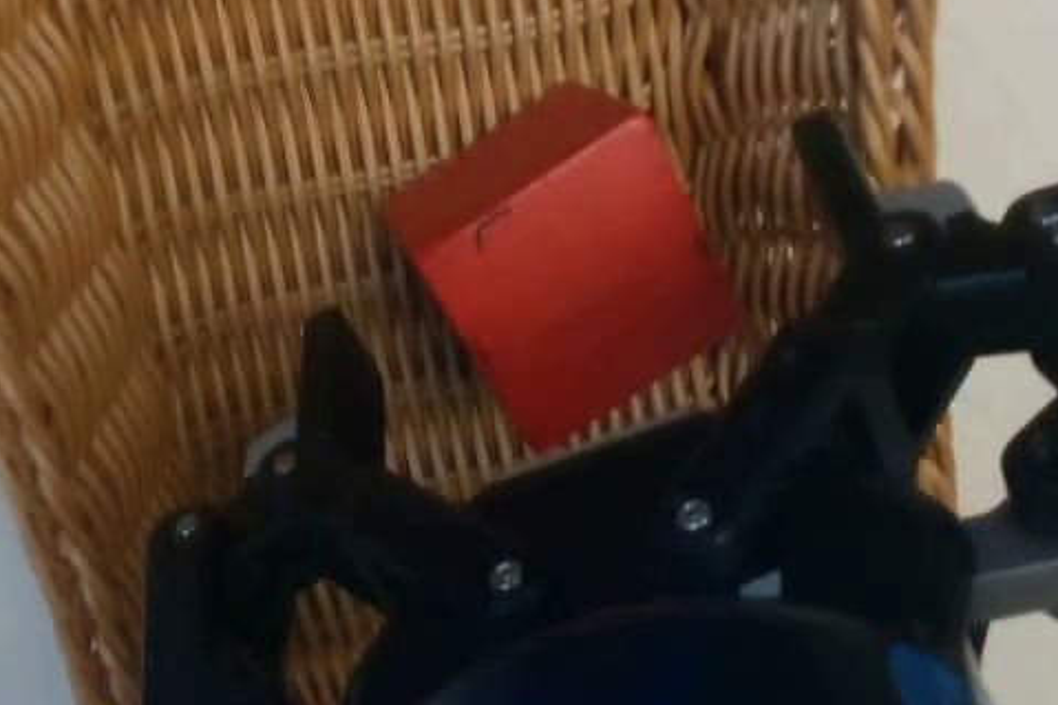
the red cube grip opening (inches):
1.9
